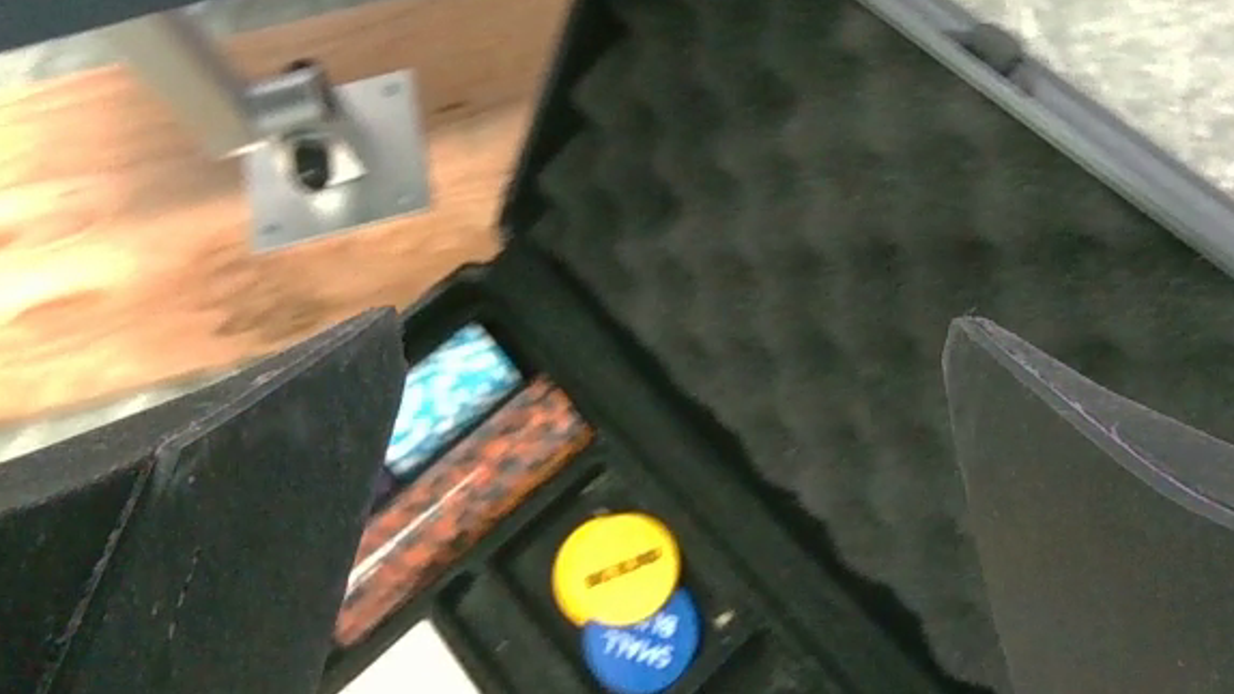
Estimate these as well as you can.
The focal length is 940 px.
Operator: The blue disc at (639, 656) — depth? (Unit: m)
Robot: 0.400 m or so.
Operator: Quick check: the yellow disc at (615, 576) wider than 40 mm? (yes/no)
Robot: Yes
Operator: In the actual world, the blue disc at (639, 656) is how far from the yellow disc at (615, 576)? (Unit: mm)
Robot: Best guess: 34 mm.
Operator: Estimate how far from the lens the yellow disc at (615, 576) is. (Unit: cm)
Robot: Around 41.3 cm.
